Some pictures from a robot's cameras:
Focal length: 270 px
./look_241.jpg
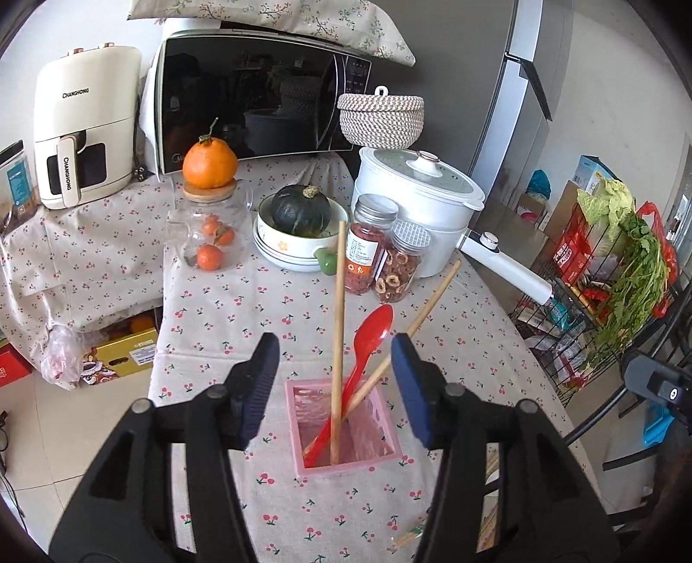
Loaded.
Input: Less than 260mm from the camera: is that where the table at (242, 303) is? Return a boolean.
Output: false
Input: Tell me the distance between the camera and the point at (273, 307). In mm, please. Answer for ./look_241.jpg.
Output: 367mm
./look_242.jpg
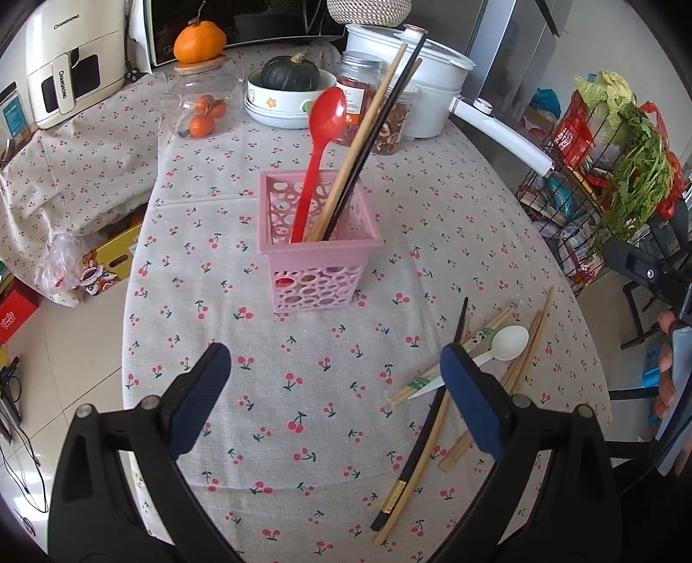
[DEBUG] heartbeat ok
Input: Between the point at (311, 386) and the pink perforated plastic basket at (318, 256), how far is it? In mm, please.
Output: 110mm
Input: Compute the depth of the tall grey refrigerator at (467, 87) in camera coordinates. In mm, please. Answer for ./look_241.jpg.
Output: 482mm
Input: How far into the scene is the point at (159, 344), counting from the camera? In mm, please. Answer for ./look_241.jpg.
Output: 280mm
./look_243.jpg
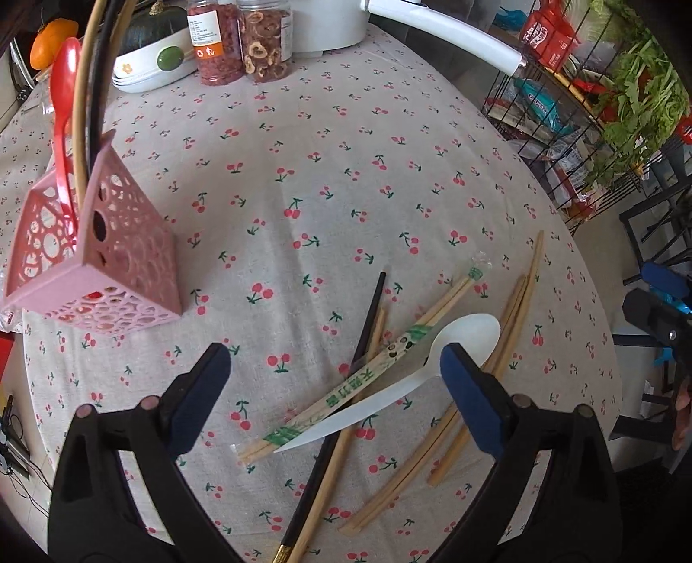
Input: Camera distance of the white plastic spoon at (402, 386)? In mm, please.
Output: 141mm
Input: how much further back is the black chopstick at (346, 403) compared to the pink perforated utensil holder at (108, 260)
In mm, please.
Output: 64mm
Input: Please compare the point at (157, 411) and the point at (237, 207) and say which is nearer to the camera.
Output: the point at (157, 411)
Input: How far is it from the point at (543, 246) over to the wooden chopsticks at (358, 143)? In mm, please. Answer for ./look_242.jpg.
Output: 373mm
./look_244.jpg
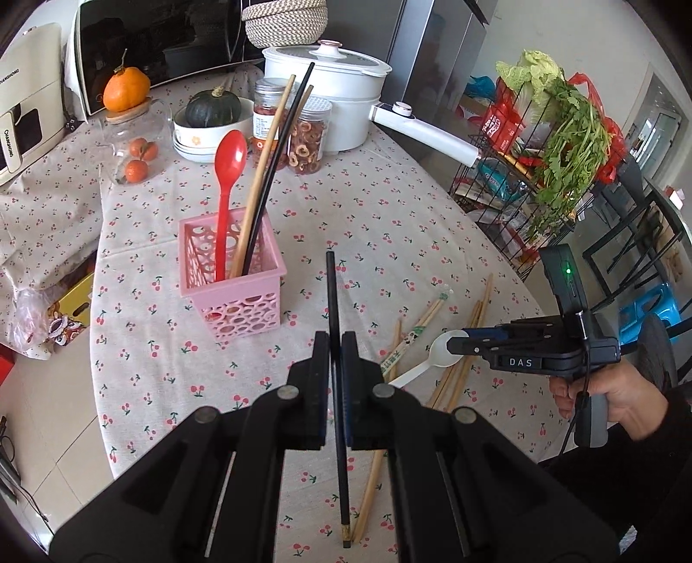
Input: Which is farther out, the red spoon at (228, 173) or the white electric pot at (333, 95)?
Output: the white electric pot
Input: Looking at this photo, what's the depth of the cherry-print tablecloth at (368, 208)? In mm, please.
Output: 392mm
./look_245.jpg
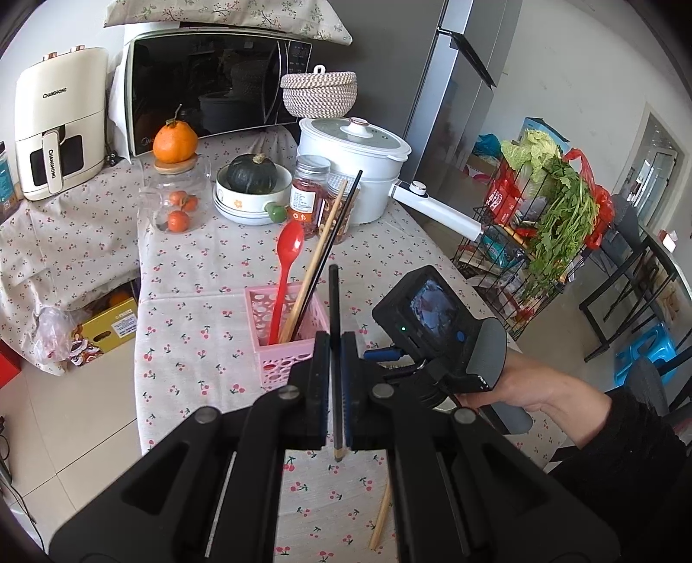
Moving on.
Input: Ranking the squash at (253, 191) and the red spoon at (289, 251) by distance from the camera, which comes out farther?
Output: the squash
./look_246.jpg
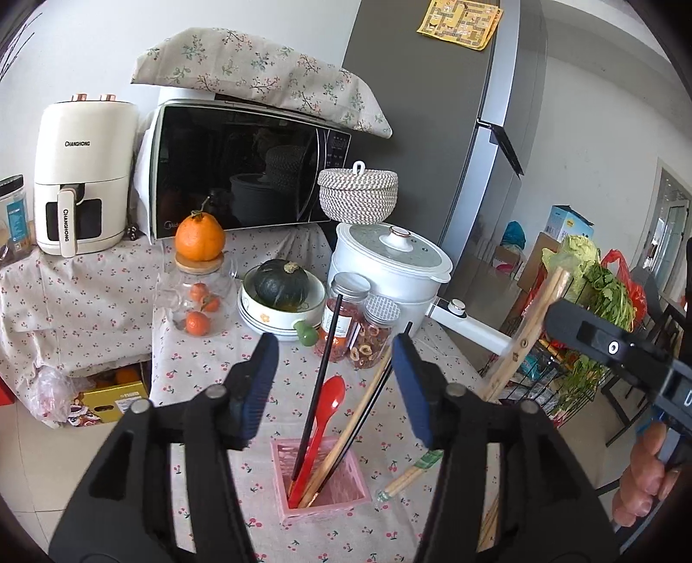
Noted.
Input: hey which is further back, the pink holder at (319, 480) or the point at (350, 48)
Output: the point at (350, 48)
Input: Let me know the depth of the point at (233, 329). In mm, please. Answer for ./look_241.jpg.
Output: 323mm
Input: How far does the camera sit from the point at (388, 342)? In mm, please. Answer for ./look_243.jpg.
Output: 159mm
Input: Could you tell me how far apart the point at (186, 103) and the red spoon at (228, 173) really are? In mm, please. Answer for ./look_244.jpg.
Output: 489mm
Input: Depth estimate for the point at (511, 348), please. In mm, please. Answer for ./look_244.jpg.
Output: 178mm
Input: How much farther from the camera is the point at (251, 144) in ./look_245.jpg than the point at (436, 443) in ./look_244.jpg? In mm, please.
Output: 579mm
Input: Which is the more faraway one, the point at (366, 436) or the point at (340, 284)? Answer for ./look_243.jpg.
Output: the point at (340, 284)
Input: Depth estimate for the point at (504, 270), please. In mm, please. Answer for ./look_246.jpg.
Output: 2300mm
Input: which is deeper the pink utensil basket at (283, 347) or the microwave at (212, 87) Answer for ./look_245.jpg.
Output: the microwave
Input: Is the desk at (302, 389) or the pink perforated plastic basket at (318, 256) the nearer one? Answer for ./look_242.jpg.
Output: the pink perforated plastic basket
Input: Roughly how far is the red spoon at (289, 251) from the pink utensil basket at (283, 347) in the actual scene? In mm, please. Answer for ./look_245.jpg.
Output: 98mm
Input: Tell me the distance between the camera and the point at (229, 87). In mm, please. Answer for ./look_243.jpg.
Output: 234mm
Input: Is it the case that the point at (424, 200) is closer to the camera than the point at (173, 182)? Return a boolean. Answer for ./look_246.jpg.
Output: false
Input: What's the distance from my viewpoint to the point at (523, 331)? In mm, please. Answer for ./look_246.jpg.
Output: 103mm
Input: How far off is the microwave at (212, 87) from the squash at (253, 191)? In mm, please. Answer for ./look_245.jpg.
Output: 266mm
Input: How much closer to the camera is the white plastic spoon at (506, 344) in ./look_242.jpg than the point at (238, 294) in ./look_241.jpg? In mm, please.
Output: 133mm
